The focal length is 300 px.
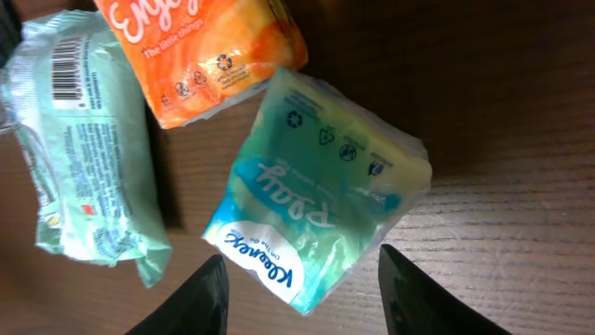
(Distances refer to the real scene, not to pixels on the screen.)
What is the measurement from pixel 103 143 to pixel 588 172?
0.165 meters

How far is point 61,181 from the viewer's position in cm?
12.6

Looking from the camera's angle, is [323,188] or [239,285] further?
[239,285]

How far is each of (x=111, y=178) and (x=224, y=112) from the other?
53mm

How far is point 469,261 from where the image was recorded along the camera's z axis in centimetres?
11.0

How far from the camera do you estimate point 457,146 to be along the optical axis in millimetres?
99

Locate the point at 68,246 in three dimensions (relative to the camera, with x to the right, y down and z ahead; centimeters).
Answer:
(-10.7, 3.8, 14.1)

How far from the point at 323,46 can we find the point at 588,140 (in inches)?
3.30

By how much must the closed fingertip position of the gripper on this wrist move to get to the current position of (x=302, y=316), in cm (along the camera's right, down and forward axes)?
(0.4, 4.0, 5.5)

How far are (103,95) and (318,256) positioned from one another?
0.098 meters

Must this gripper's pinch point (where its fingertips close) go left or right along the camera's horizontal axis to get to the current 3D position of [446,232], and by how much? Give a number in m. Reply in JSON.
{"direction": "right", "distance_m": 0.056}

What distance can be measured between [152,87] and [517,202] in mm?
125

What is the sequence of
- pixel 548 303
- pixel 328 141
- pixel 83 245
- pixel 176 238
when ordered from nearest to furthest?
pixel 328 141
pixel 548 303
pixel 83 245
pixel 176 238

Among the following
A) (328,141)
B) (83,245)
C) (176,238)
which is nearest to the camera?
(328,141)

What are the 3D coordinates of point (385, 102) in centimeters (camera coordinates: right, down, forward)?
(3.1, -2.1, 10.2)

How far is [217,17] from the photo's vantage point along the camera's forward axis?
85 millimetres

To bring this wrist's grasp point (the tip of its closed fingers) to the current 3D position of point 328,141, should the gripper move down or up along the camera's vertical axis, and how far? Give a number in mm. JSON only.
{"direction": "up", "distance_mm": 41}

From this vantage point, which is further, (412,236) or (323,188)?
(412,236)

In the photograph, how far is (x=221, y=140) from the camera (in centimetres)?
13.1

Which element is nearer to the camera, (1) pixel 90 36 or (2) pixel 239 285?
(1) pixel 90 36

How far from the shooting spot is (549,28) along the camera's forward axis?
0.081m

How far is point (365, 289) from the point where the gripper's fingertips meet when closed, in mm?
51

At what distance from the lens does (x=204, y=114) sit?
0.103 metres

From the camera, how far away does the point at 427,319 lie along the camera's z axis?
2.37 inches

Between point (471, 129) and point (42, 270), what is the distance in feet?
0.984

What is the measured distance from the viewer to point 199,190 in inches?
5.73

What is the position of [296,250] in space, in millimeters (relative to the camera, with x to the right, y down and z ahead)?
(0, 23, 83)
